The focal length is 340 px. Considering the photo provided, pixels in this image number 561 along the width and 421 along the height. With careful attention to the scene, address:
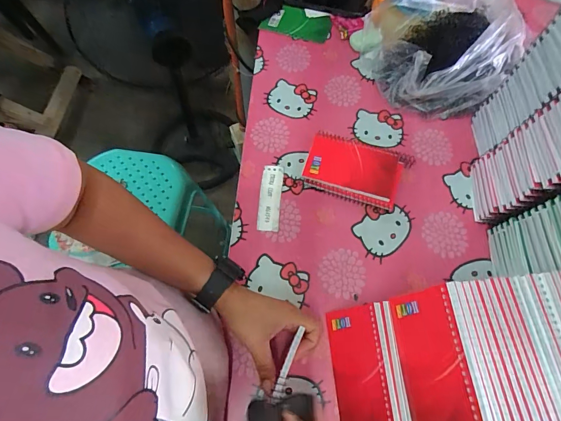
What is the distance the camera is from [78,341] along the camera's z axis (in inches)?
7.49

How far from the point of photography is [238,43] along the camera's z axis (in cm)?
73.6

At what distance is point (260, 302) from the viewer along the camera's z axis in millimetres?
387

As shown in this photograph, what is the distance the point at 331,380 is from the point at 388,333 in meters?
0.099

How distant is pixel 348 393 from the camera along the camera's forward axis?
15.20 inches

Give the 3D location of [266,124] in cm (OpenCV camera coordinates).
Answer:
(-2.4, -14.3, 56.2)

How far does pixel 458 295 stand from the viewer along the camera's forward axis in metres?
0.316

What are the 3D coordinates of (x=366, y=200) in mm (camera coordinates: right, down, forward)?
(125, -15, 502)

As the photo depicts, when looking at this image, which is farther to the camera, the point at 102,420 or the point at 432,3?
the point at 432,3

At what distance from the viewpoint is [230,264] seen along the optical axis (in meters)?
0.395

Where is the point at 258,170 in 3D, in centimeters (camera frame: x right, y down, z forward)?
(-3.5, -6.2, 52.9)

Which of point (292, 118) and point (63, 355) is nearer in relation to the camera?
point (63, 355)

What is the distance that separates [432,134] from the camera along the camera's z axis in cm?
55.6

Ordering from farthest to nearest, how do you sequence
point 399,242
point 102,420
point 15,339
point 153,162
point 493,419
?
1. point 153,162
2. point 399,242
3. point 493,419
4. point 102,420
5. point 15,339

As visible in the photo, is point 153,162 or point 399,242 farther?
point 153,162

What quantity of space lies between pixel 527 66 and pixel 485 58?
0.092m

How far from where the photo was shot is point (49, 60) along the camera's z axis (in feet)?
4.201

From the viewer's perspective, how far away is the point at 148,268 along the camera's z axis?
0.375 meters

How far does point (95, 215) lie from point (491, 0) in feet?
2.252

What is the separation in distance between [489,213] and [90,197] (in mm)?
500

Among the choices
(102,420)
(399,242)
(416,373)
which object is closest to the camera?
(102,420)

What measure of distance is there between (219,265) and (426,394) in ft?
0.802

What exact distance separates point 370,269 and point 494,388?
203mm
